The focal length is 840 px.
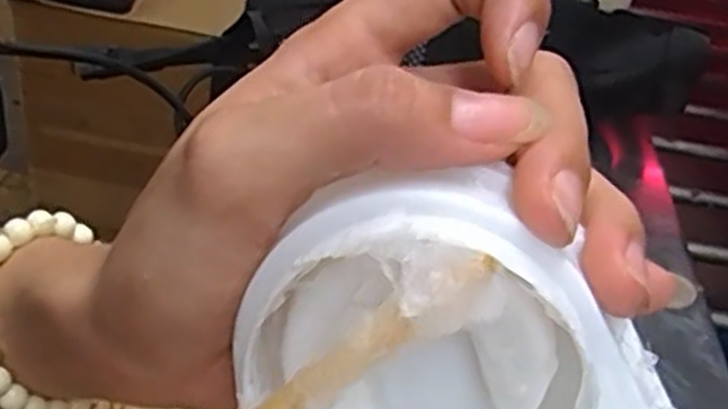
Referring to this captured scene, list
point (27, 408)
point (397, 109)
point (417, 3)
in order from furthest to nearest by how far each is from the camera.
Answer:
point (27, 408), point (417, 3), point (397, 109)

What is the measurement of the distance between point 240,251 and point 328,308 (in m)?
0.02

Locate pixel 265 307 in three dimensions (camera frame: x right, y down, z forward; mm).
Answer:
(-18, 19, 156)

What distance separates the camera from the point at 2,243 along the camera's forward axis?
224 millimetres

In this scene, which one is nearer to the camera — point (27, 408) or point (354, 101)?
point (354, 101)

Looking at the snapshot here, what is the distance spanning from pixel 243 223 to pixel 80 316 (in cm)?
5.7

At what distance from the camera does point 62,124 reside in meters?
0.84

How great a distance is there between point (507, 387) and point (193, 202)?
0.07 metres

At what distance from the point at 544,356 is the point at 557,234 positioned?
2.7 centimetres

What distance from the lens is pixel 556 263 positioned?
153 millimetres

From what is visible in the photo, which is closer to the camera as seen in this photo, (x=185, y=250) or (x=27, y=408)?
(x=185, y=250)

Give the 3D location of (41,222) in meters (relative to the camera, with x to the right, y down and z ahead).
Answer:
(-0.090, 0.005, 0.233)

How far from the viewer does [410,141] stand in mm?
153

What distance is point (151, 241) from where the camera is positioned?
164 mm

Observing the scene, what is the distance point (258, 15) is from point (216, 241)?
0.34 metres

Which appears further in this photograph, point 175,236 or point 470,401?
point 470,401

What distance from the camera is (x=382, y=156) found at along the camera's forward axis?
0.15 meters

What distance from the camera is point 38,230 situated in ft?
0.76

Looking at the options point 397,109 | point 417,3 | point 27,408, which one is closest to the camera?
point 397,109

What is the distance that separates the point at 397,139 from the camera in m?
0.15

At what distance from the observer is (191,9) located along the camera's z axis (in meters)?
0.89

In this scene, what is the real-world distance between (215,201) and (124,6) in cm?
65.2

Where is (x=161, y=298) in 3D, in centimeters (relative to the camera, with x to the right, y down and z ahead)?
(-4.0, 1.8, 16.5)
